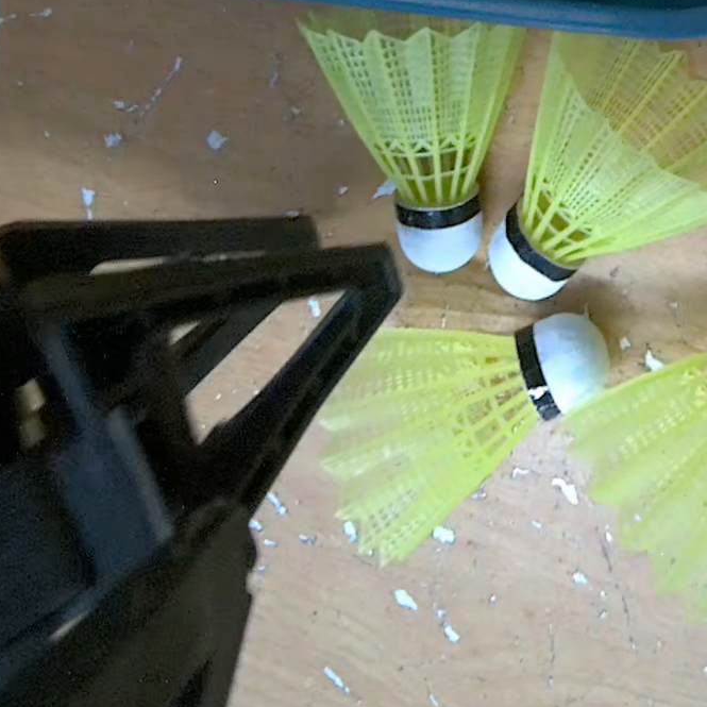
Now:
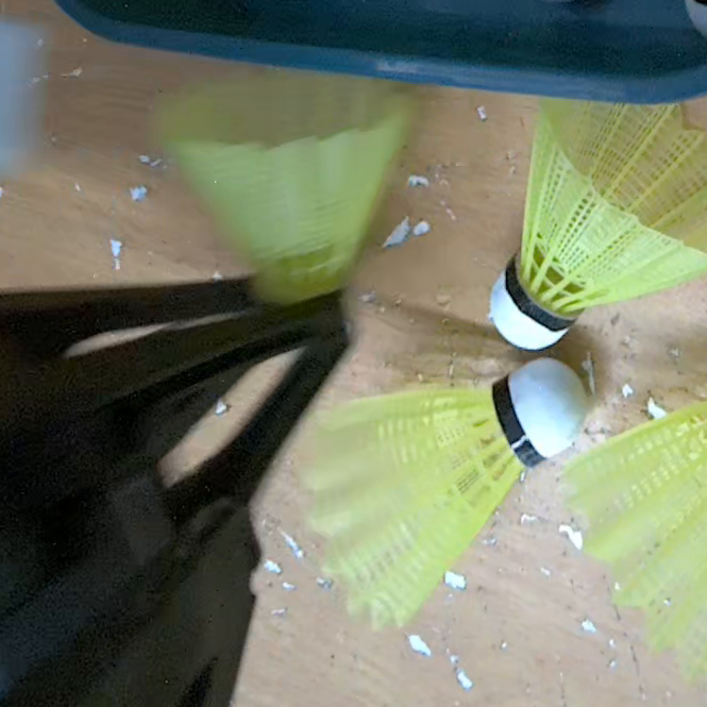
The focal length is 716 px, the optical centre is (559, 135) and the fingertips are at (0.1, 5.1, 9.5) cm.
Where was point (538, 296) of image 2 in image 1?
[540, 245]
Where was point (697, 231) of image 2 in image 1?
out of view
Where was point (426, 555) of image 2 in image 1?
[434, 504]
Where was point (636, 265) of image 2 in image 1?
[646, 209]
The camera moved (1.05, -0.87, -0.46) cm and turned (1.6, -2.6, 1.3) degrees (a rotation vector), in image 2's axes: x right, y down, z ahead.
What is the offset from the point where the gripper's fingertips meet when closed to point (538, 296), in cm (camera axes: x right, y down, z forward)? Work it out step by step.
In image 1: (540, 245)
Lens distortion: small
Without the rotation = (540, 245) rotated by (-1.6, 2.6, -1.3) degrees = (575, 266)
Shift in x = 575 - 538 = 37 px
Pixels from centre = 575 - 559 = 16 px
Depth = (focal length * move right - pixels from centre * move ahead) / shift = (716 * 1.05 - 16 * (-0.46)) / 37 = (751.8 - (-7.36)) / 37 = 759.16 / 37 = 20.5 cm
Right of the camera: about -0.6 cm
Down from the camera: about 4.3 cm
Offset = (right, down, depth) - fingertips = (-0.6, 4.3, 20.5) - (0.1, 5.1, 9.5) = (-0.7, -0.8, 11.0) cm
Is that point where the fingertips would close? no
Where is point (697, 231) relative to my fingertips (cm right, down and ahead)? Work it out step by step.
In image 1: out of view, so can't triangulate
Depth by eye: about 18.3 cm
Right of the camera: about 3.5 cm
Down from the camera: about 2.3 cm
Offset = (right, down, depth) - fingertips = (3.5, 2.3, 18.3) - (0.1, 5.1, 9.5) = (3.4, -2.8, 8.8) cm
Is that point where the fingertips would close? no
